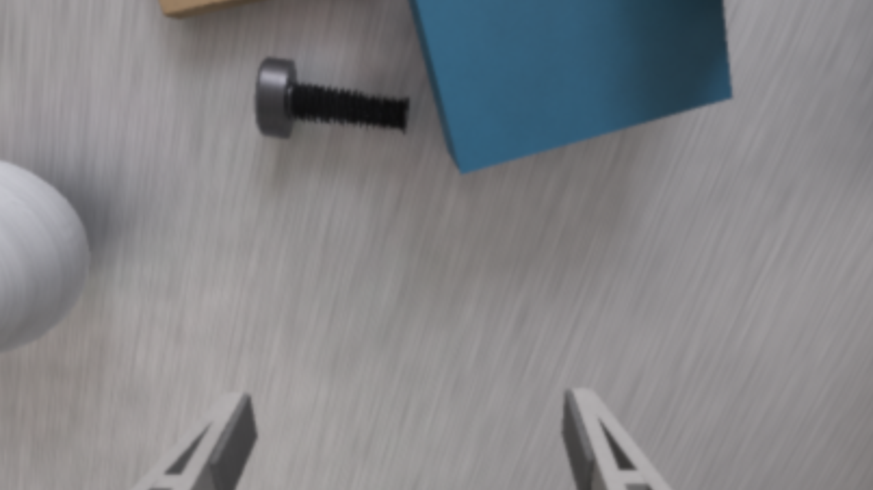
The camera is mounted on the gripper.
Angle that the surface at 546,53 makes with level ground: 0 deg
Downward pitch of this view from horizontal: 73 deg
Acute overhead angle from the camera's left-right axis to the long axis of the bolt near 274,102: 8 deg
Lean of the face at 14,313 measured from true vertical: 40 deg
